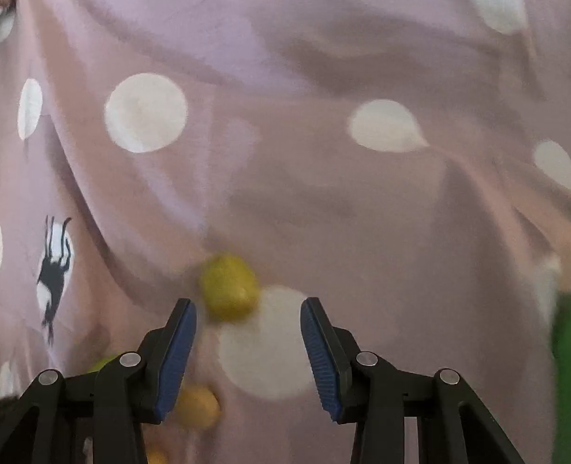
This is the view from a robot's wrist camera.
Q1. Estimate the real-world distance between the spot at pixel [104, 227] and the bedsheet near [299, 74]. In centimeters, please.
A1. Estimated: 19.1 cm.

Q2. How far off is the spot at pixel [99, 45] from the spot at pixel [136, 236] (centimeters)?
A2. I get 17.1 cm.

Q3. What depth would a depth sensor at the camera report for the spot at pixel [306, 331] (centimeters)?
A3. About 11.0 cm from the camera.

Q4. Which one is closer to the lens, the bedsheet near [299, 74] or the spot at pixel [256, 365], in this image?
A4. The spot at pixel [256, 365] is the nearer one.

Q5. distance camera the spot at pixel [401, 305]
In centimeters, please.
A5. The depth is 16.2 cm.

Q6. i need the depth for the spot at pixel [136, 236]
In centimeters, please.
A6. Its depth is about 18.6 cm.

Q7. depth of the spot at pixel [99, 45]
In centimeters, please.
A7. Somewhere near 16.8 cm.

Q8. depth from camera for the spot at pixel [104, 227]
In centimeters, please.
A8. Looks like 17.9 cm.

